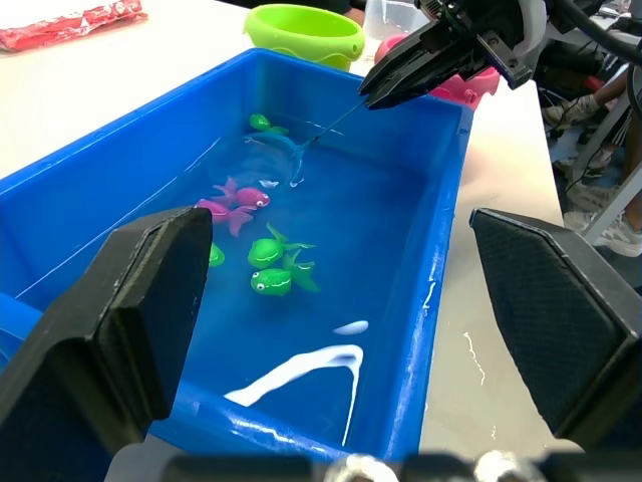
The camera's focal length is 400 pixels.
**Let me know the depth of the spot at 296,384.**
Roughly 17.7 cm.

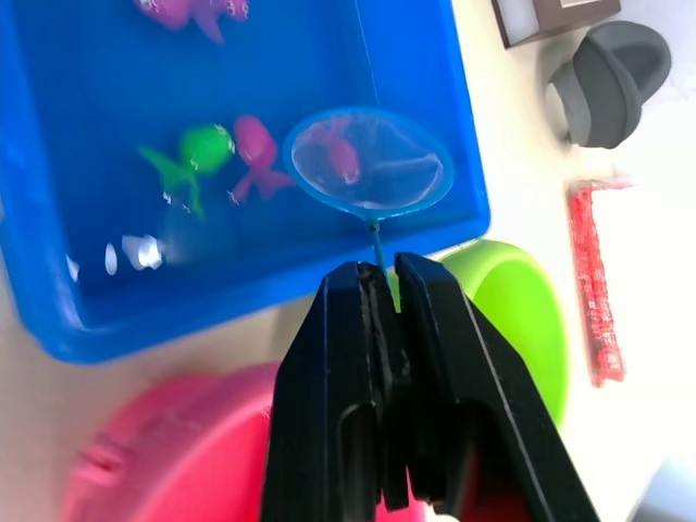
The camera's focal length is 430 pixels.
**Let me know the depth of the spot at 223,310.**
Roughly 14.2 cm.

